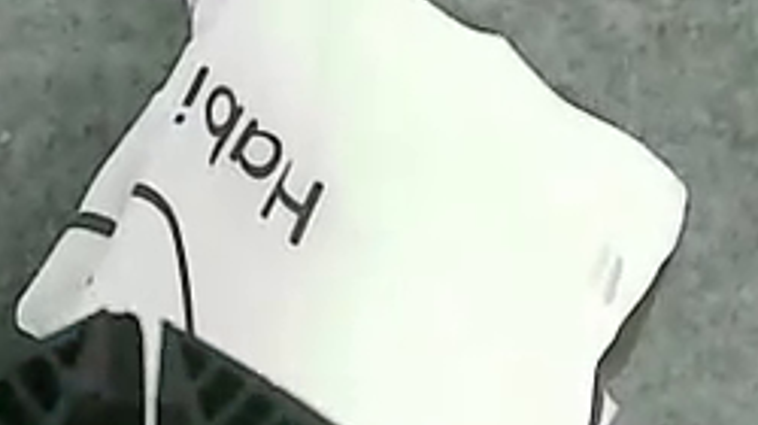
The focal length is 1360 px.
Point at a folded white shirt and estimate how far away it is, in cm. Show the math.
Pixel: (419, 223)
Edges: (153, 98), (618, 341)
Size in the image = sqrt((618 - 153)^2 + (341 - 98)^2) = 525 px
Physical size: about 13.9 cm
Depth = focal length * physical size / size in the image = 1360 * 13.9 / 525 = 36.0 cm
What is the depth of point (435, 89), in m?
0.373
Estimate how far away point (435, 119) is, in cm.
36.9
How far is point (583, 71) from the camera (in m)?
0.445
